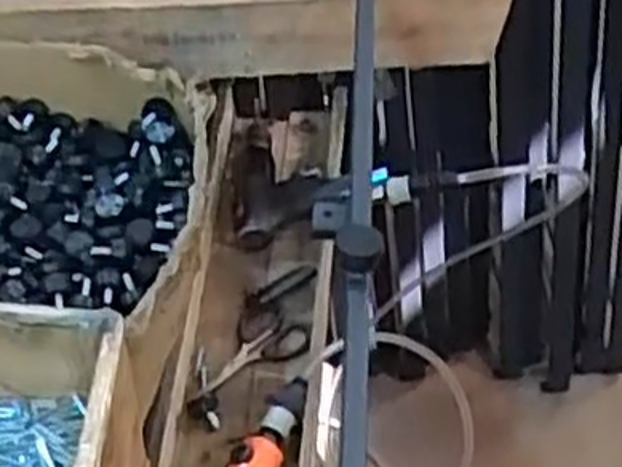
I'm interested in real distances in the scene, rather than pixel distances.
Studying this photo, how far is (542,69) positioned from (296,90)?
0.333m

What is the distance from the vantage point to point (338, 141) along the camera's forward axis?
110.9 centimetres

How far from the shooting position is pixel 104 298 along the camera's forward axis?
889mm

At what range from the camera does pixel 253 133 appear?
1.208 meters

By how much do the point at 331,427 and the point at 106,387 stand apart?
99.6cm

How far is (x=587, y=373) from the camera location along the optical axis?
172.1cm

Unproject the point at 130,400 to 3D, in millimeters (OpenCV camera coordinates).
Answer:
(-126, 117, 742)

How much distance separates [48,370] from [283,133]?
506mm

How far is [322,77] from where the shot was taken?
1.190m

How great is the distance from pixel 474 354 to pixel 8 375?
1.158 metres

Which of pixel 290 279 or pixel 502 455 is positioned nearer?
pixel 290 279

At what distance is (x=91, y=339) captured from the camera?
74.5cm

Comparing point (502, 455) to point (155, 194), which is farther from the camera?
point (502, 455)

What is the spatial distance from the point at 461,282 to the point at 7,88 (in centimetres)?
85.5

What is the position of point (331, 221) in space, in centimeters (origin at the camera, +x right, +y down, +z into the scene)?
(1.5, -0.8, 77.8)

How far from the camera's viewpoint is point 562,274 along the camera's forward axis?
155.2cm

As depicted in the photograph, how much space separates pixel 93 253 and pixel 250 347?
0.566ft

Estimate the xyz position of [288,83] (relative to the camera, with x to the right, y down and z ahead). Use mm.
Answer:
(-25, -163, 1207)

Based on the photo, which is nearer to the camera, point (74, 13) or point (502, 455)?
point (74, 13)

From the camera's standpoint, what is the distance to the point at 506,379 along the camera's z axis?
1.717 meters

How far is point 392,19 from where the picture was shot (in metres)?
1.066
